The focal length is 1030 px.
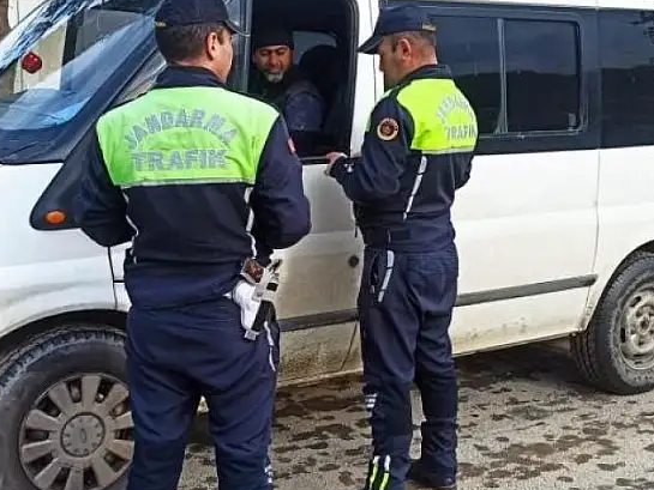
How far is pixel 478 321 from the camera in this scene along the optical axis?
4884 mm

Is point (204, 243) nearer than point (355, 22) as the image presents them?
Yes

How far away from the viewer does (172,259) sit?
292 centimetres

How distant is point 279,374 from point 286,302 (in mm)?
316

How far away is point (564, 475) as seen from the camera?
4.54 meters

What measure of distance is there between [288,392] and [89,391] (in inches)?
76.7

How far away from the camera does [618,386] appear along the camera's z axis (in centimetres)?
564

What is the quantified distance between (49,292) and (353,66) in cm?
158

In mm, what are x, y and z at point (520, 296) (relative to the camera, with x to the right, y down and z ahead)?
(926, 246, 5004)

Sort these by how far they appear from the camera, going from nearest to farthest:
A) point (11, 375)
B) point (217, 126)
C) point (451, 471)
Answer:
point (217, 126), point (11, 375), point (451, 471)

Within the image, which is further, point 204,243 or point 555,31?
point 555,31

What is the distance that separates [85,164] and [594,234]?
2913 mm

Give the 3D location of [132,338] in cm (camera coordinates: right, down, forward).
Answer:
(-57, 27, 303)

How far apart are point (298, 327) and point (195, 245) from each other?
1.45m

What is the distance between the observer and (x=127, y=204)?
2.94 m

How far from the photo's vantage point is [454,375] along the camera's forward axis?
420 centimetres

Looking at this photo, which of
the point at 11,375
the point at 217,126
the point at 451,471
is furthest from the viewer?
the point at 451,471

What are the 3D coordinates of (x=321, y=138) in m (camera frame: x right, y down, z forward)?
(-0.03, -0.44, 4.22)

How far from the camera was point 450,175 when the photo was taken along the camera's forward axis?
3929 millimetres

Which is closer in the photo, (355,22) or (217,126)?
(217,126)

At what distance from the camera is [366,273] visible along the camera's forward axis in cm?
400

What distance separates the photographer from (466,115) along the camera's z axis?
13.0ft

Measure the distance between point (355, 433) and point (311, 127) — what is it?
1.58 metres
